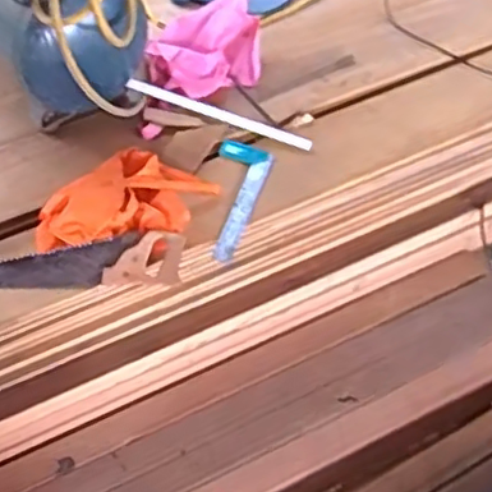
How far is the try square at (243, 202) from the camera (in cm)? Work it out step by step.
Edge pixels: (231, 139), (225, 263)
Physical size ≈ 25.1 cm
Apparent size = √((231 - 225)² + (263 - 139)²) = 124 px
Focal length ≈ 770 px
Distance from the camera = focal length × physical size / apparent size = 770 × 25.1 / 124 = 155.9 cm
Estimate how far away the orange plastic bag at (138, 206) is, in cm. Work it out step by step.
Edge pixels: (39, 214), (220, 188)
Physical size ≈ 35.5 cm
Apparent size = √((220 - 39)² + (214 - 188)²) = 183 px
Distance from the camera = focal length × physical size / apparent size = 770 × 35.5 / 183 = 149.4 cm
